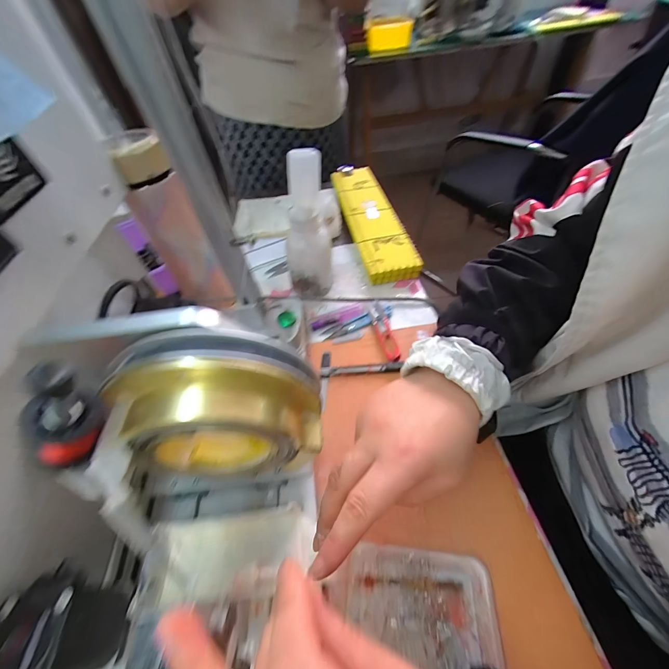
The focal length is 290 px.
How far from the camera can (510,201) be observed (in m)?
0.998

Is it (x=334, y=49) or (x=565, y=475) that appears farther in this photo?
(x=334, y=49)

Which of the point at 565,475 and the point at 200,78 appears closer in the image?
the point at 565,475

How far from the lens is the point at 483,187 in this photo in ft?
3.390

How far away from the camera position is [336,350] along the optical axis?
1.246ft

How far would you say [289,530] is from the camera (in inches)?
9.65

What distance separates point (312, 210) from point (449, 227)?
1.413 m

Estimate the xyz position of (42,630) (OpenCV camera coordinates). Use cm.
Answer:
(-15.3, 15.5, 15.4)

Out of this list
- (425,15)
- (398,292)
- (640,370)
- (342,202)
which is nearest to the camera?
(640,370)

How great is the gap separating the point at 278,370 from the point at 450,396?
131mm

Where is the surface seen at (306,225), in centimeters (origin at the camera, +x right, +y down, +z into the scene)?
(-3.6, -13.7, 37.1)

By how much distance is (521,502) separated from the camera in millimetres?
261

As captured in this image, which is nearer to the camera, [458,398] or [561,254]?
[458,398]

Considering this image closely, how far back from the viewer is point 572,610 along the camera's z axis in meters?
0.218

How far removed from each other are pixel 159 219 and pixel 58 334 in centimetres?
21.6

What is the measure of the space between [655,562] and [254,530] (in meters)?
0.278

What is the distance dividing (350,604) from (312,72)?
0.802m

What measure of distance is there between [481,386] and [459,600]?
0.534 feet

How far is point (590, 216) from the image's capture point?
239 millimetres

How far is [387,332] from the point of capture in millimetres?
389

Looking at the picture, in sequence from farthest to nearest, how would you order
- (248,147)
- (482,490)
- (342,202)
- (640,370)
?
(248,147) → (342,202) → (482,490) → (640,370)

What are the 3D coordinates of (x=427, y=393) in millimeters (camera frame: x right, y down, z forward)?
(69, 43, 217)

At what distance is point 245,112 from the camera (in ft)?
2.113
